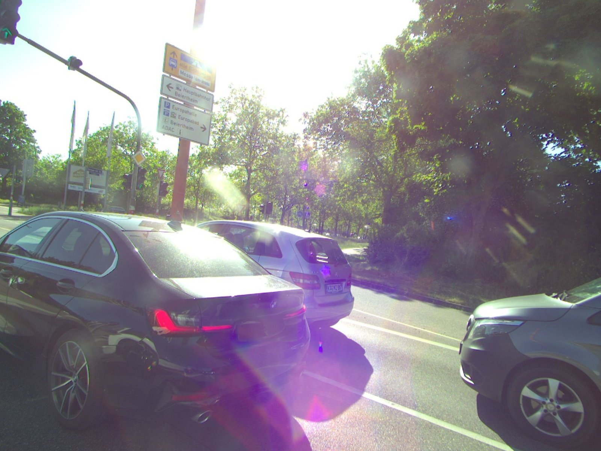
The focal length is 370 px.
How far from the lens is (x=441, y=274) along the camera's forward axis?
14395mm

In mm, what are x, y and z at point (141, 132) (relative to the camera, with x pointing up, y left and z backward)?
(9928, 17692, -42116)

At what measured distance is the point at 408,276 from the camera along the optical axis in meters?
14.9

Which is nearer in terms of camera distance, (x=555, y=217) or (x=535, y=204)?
(x=555, y=217)

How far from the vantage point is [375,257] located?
59.9 feet

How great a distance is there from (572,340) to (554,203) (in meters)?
14.0

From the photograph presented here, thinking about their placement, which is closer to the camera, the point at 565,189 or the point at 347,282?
the point at 347,282

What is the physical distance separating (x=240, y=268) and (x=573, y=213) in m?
16.0

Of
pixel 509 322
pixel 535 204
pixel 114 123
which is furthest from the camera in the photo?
pixel 114 123

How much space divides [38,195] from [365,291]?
216 feet

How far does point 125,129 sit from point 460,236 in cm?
3739

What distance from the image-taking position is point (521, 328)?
3365 millimetres

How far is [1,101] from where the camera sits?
55.3 metres

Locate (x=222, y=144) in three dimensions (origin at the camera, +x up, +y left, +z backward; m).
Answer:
(7.24, 7.15, -34.74)

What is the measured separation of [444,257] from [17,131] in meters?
63.8

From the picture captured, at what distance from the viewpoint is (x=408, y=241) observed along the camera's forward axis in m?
15.8

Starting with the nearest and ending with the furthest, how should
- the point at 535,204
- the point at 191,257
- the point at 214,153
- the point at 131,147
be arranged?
the point at 191,257, the point at 535,204, the point at 214,153, the point at 131,147

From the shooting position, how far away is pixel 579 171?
1098cm

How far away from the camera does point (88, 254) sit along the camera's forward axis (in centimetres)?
295

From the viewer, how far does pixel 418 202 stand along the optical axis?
1649cm

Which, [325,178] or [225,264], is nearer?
[225,264]

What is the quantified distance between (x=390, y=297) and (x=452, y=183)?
4869 mm

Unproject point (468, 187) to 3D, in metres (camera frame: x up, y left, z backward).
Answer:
(1.30, -6.03, -13.21)
